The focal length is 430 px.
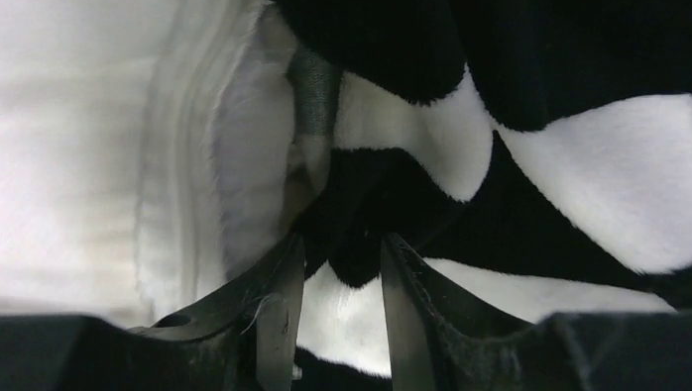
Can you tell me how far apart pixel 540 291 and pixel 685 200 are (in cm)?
5.3

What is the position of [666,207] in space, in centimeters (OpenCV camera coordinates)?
(10.1, 0.4, 13.4)

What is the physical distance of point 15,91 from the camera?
0.115 meters

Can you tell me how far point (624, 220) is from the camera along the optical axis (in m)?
0.137

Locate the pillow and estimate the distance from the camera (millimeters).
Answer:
(39, 126), 117 millimeters

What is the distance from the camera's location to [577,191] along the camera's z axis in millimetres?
138

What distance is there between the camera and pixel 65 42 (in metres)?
0.111

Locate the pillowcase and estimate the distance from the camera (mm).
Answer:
(614, 175), 134 mm

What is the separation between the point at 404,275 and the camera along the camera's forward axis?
3.98 inches

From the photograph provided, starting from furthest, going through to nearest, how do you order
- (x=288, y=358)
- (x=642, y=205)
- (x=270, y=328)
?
(x=642, y=205)
(x=288, y=358)
(x=270, y=328)

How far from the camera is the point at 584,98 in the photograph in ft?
0.426

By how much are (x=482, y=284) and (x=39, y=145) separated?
0.483ft

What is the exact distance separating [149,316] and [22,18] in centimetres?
8.9

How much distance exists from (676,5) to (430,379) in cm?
12.0

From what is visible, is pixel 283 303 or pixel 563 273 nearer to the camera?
pixel 283 303

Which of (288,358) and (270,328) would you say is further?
(288,358)

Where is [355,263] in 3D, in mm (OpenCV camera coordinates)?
(4, 26, 162)

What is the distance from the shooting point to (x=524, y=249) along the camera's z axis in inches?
5.94

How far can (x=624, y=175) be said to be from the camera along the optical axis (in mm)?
134
